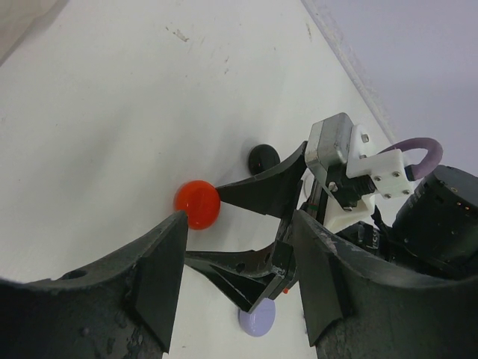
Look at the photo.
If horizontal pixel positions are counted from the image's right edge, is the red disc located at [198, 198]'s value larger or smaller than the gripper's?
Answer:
larger
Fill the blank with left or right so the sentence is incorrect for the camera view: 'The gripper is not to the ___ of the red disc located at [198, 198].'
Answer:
right
